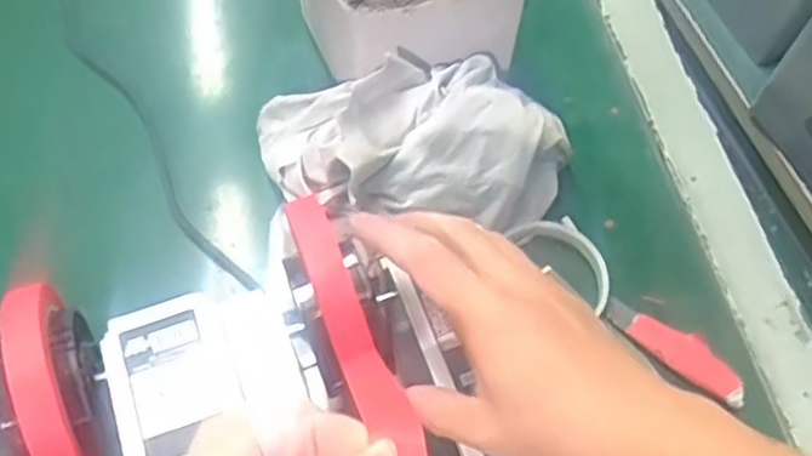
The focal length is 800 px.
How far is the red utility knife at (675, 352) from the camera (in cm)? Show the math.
Edge pixels: (608, 299), (744, 393)
Real size parallel to the image plane ≈ 10.7 cm
Size in the image = √((744 - 608)² + (393 - 299)²) = 165 px
Distance = focal length · real size / size in the image = 800 · 10.7 / 165 = 51.9 cm
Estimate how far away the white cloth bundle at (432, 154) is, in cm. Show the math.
Edge pixels: (260, 109), (570, 154)
Real size parallel to the image plane ≈ 21.0 cm
Size in the image = √((570 - 260)² + (154 - 109)²) = 313 px
Distance = focal length · real size / size in the image = 800 · 21.0 / 313 = 53.7 cm
